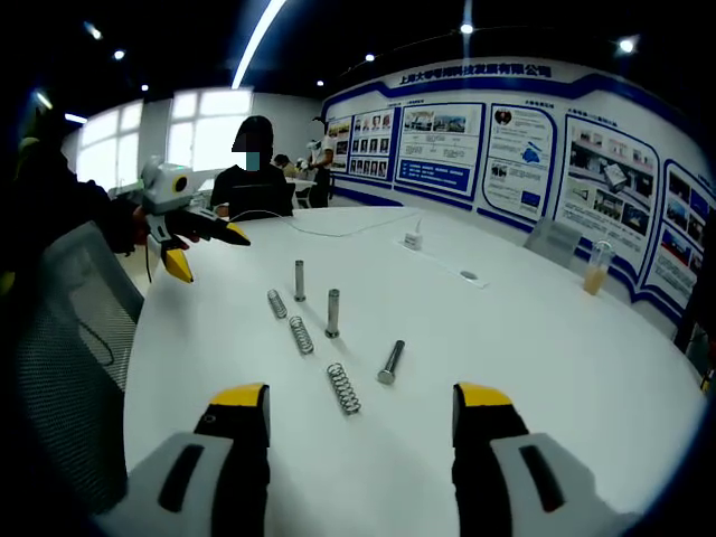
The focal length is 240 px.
the person @ (252, 168)-pixel (416, 331) closer to camera - pixel (416, 331)
nearest pick (pixel (216, 99), pixel (455, 299)) - pixel (455, 299)
viewer distance to pixel (517, 105) - 1.380m
pixel (216, 99)–the person @ (252, 168) distance - 4.137m
direct distance pixel (517, 105)–pixel (489, 150) - 0.589m
pixel (489, 150) camera depth - 1.797m
